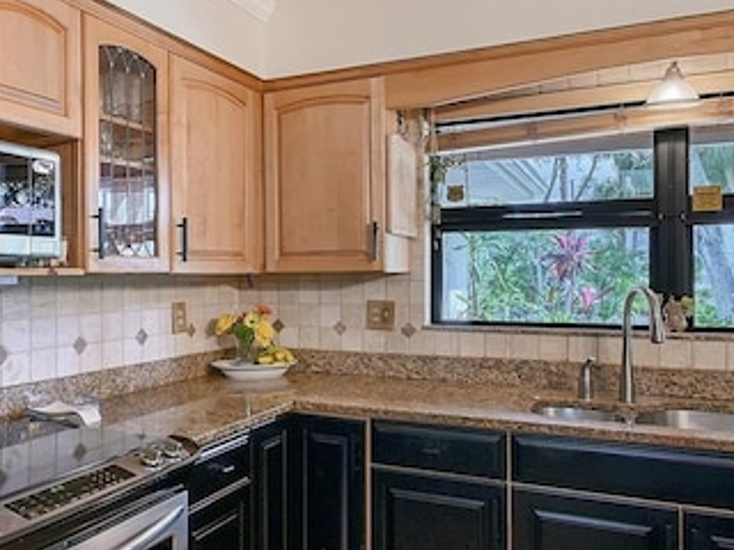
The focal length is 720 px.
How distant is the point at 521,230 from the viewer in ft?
9.84

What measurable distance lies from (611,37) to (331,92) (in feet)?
3.33

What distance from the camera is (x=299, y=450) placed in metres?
2.50

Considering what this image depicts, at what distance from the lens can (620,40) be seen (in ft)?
8.06

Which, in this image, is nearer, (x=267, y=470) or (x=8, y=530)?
(x=8, y=530)

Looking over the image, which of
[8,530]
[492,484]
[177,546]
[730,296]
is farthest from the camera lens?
[730,296]

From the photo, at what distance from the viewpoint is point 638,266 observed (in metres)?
2.84

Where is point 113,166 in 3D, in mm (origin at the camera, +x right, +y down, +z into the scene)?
(-772, -331, 2122)

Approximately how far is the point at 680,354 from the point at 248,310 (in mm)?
1747

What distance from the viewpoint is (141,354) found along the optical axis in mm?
2656

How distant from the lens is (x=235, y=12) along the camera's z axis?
8.96 feet

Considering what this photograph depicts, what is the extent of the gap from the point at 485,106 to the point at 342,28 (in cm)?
65

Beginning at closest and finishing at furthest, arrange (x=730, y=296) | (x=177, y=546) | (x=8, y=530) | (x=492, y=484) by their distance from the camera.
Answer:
(x=8, y=530)
(x=177, y=546)
(x=492, y=484)
(x=730, y=296)

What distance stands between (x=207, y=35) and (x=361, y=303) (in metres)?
1.26

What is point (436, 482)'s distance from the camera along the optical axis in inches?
92.4

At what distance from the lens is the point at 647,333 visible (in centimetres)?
270

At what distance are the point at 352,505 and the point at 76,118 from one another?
4.95 ft

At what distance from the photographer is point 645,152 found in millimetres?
2818

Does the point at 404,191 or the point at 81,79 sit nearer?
the point at 81,79

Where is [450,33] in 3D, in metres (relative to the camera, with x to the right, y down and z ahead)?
(0.29, -0.88, 2.63)

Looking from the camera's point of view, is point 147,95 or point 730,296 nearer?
point 147,95

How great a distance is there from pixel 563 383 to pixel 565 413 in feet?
0.64

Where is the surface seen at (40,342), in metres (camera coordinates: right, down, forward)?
(-1.04, 0.21, 2.22)
